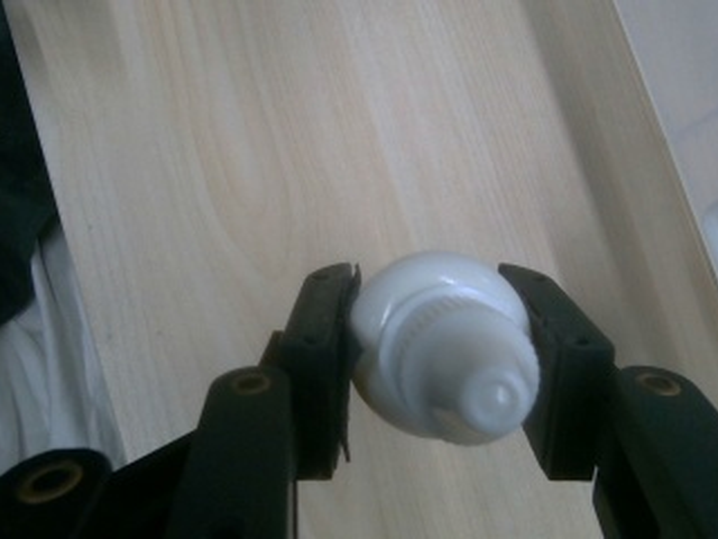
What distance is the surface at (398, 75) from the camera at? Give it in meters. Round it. 0.17
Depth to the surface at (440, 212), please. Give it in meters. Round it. 0.17
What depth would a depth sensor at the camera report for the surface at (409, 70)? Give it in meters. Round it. 0.17
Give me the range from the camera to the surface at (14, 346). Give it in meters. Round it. 0.23
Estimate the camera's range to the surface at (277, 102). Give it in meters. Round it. 0.17
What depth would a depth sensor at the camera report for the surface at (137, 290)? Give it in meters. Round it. 0.16
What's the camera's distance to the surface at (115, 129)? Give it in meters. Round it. 0.17
